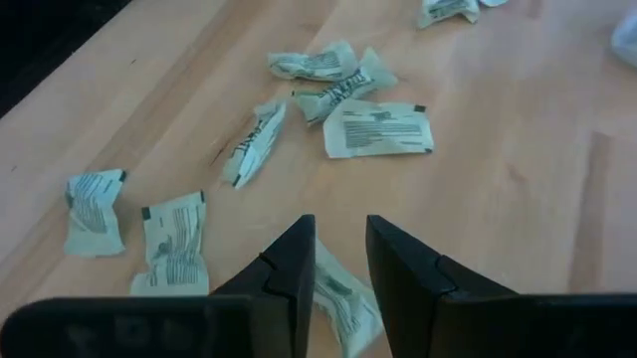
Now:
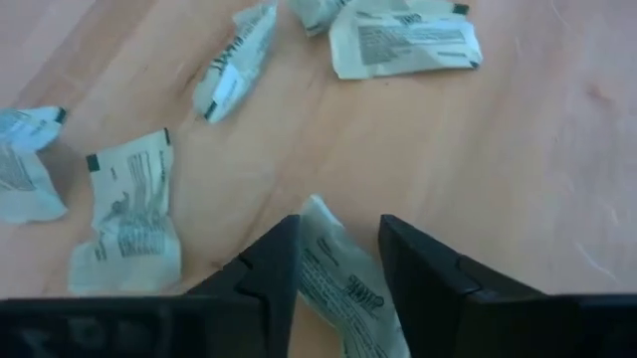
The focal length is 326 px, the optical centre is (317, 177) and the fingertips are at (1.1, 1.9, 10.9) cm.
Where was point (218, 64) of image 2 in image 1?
[243, 146]
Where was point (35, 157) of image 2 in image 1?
[110, 208]
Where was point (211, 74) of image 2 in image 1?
[237, 153]
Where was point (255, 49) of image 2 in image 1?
[269, 135]
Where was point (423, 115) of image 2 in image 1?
[389, 186]
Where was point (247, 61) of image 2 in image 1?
[263, 144]
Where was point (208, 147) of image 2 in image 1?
[232, 205]
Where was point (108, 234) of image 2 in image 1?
[159, 267]
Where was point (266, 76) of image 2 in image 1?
[275, 154]
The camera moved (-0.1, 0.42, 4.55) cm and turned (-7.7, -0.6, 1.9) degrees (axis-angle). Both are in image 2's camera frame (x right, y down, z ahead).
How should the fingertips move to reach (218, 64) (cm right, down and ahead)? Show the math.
In image 1: (243, 146)
Lens distortion: small
Without the rotation = (243, 146) rotated by (7.7, 0.6, -1.9) degrees = (243, 104)
Disparity in y = 104 - 64 = 40 px
Pixels from centre = 104 - 177 = -73 px
Depth = (focal length * move down - pixels from centre * move ahead) / disparity = (326 * 0.42 - (-73) * 4.55) / 40 = (136.92 - (-332.15)) / 40 = 469.07 / 40 = 11.7 cm
Right of the camera = (x - centre x) * depth / focal length = (218 - 317) * 11.7 / 326 = -3.6 cm
Down from the camera = (y - centre y) * depth / focal length = (64 - 177) * 11.7 / 326 = -4.1 cm
Offset = (right, down, depth) - fingertips = (-3.6, -4.1, 11.7) - (1.1, 1.9, 10.9) = (-4.7, -6.0, 0.8) cm
Between the fingers? no
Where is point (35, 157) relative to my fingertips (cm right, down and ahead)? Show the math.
In image 1: (110, 208)
Lens distortion: small
Without the rotation = (110, 208) rotated by (7.7, 0.6, -1.9) degrees = (116, 171)
Disparity in x = 116 - 35 = 81 px
Pixels from centre = 116 - 317 = -201 px
Depth = (focal length * move right - pixels from centre * move ahead) / disparity = (326 * (-0.1) - (-201) * 4.55) / 81 = (-32.6 - (-914.55)) / 81 = 881.95 / 81 = 10.9 cm
Right of the camera ≈ -9.6 cm
Down from the camera ≈ -0.7 cm
Offset = (right, down, depth) - fingertips = (-9.6, -0.7, 10.9) - (1.1, 1.9, 10.9) = (-10.7, -2.6, 0.0) cm
Between the fingers? no
